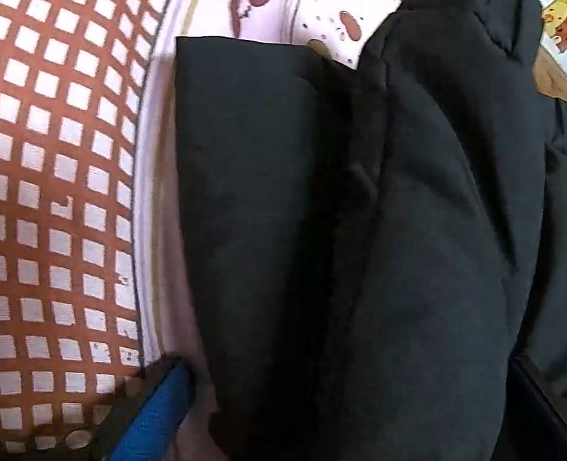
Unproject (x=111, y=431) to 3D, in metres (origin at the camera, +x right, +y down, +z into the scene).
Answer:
(-0.039, 0.042, 0.066)

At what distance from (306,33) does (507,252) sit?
0.469ft

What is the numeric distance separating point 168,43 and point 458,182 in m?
0.10

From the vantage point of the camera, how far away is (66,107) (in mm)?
75

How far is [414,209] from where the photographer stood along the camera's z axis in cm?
8.4

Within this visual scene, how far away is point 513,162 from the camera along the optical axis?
3.45 inches

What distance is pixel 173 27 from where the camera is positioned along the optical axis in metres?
0.11

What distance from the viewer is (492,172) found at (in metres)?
0.09

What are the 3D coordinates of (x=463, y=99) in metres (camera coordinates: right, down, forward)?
(0.049, -0.038, 0.091)

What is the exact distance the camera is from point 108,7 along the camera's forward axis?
81mm

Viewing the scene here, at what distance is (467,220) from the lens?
83 millimetres

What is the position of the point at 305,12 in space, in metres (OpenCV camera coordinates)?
(0.007, -0.111, 0.167)

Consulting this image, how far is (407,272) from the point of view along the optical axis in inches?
3.08

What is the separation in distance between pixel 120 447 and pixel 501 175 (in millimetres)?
114

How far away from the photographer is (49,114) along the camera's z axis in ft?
0.23
